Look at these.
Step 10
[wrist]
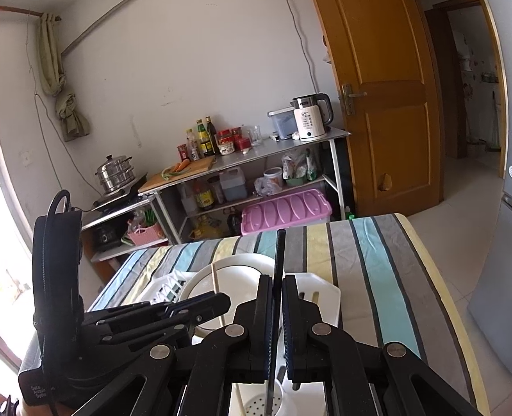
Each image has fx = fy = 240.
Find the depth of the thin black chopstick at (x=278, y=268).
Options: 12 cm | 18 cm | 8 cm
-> 12 cm
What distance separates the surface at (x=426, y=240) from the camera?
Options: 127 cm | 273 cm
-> 127 cm
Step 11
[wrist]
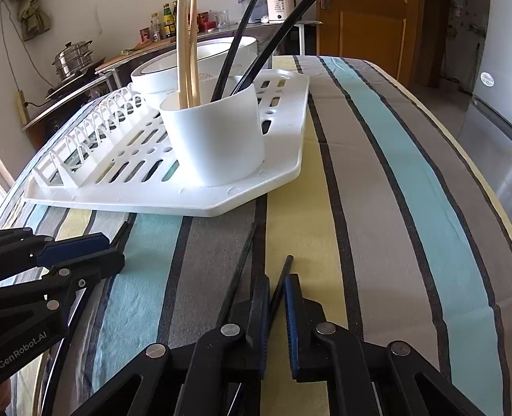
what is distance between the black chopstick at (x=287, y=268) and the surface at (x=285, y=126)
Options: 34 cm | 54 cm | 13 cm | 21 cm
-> 13 cm
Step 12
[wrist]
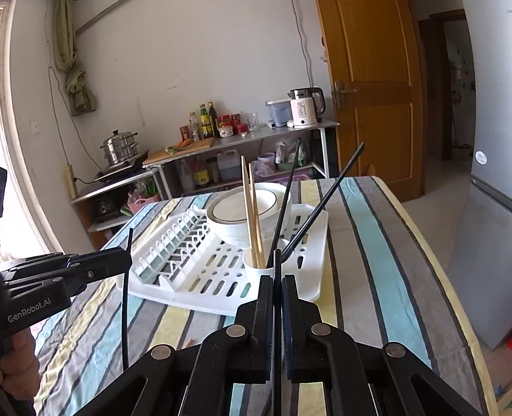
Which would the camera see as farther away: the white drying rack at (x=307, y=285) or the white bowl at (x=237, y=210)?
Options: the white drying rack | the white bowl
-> the white bowl
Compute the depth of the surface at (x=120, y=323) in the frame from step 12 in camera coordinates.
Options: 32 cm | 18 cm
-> 32 cm
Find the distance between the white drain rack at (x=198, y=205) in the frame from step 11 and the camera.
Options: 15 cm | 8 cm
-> 15 cm
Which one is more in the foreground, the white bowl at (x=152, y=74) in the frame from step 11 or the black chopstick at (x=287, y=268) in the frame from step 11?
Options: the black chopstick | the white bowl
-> the black chopstick
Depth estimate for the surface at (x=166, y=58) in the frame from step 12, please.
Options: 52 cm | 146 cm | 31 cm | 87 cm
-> 146 cm
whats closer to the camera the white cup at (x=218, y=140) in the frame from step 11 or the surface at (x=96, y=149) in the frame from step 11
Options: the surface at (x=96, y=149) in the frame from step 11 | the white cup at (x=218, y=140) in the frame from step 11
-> the white cup at (x=218, y=140) in the frame from step 11
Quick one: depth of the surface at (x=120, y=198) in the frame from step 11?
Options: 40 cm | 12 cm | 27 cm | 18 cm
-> 18 cm
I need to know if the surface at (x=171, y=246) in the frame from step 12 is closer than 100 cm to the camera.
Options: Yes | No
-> Yes
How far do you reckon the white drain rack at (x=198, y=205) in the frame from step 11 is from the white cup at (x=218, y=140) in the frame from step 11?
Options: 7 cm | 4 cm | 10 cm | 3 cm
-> 4 cm
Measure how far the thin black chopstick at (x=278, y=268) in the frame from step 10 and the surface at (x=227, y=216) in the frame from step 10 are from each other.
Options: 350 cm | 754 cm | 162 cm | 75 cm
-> 162 cm
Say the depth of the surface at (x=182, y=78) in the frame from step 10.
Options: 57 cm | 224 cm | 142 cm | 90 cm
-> 142 cm
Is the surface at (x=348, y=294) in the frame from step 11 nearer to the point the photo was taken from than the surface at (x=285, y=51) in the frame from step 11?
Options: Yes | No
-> Yes
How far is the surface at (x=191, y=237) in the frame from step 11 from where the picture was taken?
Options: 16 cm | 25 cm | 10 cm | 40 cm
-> 16 cm
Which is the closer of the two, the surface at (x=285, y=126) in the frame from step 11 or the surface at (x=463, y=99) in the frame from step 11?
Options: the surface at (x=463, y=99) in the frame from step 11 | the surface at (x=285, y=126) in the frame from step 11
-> the surface at (x=285, y=126) in the frame from step 11
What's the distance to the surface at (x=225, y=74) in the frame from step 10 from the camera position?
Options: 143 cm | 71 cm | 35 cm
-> 143 cm
